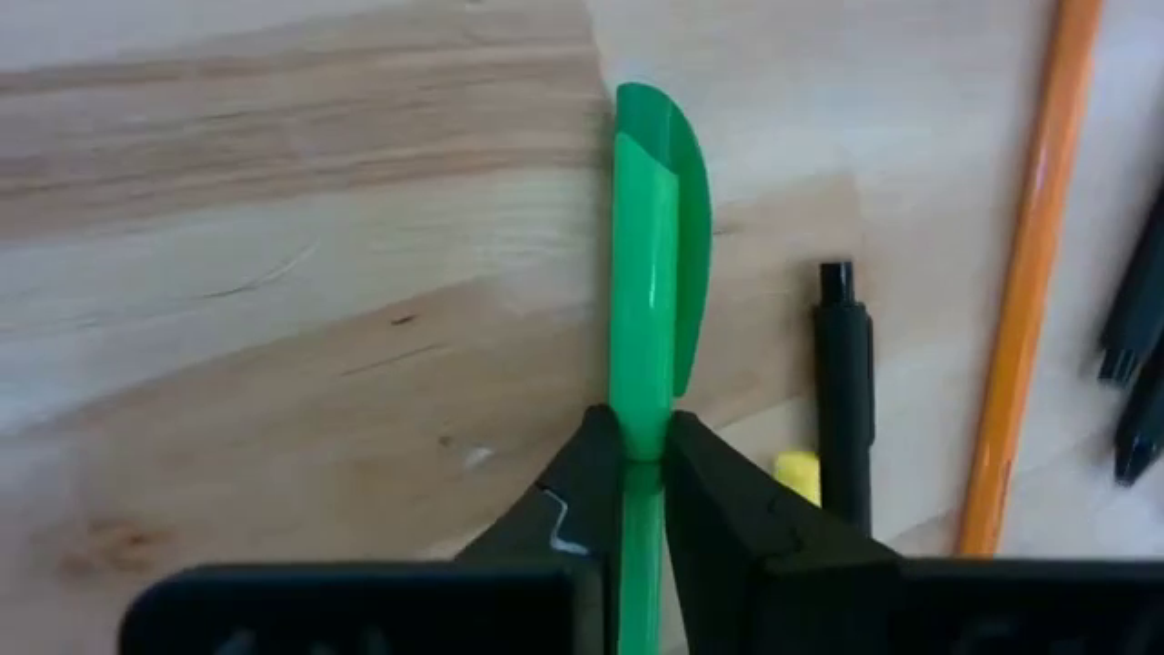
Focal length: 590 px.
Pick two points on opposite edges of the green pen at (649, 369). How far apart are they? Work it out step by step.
True span ~ 1.3 cm
Edge pixels: (609, 368), (689, 370)
Apparent span = sqrt((689 - 609)**2 + (370 - 368)**2) = 80 px
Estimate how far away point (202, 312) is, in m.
0.076
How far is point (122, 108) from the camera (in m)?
0.071
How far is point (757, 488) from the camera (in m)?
0.074
